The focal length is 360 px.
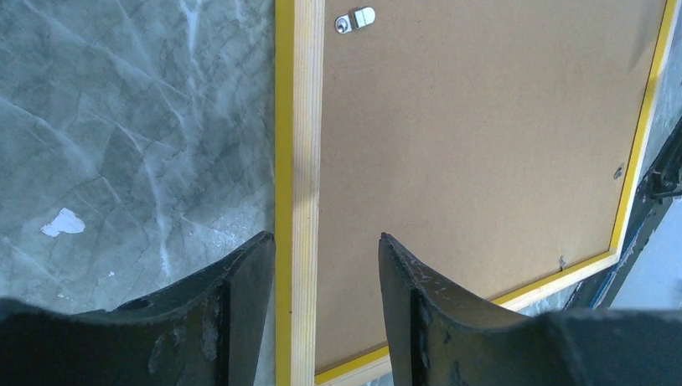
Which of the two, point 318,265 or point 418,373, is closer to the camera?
point 418,373

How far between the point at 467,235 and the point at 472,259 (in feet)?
0.074

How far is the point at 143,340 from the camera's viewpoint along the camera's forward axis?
0.050m

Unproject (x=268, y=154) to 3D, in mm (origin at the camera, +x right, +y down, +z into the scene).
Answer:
(-36, -19, 179)

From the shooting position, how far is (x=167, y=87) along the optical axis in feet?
0.486

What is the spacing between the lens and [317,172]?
0.181 meters

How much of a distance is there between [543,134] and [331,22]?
0.222 m

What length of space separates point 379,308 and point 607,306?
0.442 m

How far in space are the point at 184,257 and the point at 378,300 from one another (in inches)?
4.81

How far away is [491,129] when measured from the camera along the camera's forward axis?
0.879 ft

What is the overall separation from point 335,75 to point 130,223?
4.63 inches

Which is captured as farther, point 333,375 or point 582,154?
point 582,154

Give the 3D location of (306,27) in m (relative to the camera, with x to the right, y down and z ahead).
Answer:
(-0.016, -0.075, 0.163)

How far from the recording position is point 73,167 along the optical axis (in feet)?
0.447

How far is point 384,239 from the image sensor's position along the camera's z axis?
13.3 centimetres

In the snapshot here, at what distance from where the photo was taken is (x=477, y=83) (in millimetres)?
249

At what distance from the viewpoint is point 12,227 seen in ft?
0.426

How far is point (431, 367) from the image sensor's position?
0.063 m

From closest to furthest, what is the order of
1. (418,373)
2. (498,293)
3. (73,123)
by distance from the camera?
(418,373), (73,123), (498,293)

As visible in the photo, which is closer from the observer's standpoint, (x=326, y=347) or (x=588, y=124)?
(x=326, y=347)

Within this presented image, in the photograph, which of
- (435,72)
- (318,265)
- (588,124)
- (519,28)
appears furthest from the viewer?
(588,124)

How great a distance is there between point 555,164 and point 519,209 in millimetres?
60

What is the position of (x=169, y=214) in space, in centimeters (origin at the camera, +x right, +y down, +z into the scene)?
(-7.6, 1.0, 15.9)
